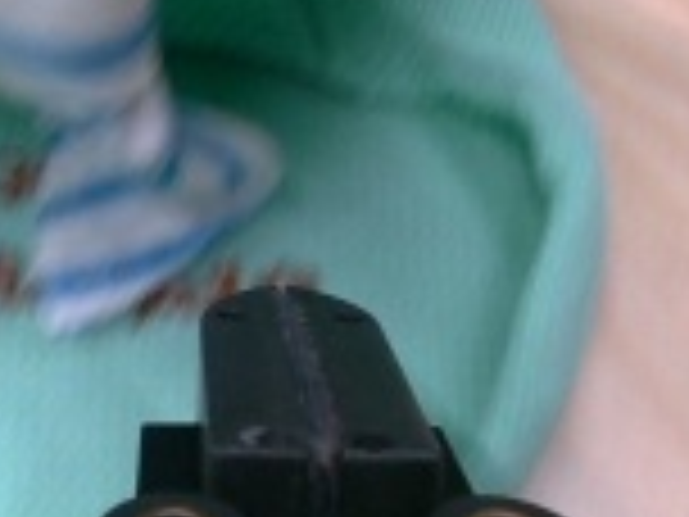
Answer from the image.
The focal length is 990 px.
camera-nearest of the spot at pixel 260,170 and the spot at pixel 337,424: spot at pixel 337,424
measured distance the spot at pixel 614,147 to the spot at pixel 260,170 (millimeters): 59
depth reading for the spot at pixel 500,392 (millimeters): 141
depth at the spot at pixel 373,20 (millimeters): 157
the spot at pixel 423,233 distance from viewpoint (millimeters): 146
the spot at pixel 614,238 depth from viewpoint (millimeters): 158
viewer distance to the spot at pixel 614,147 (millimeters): 166
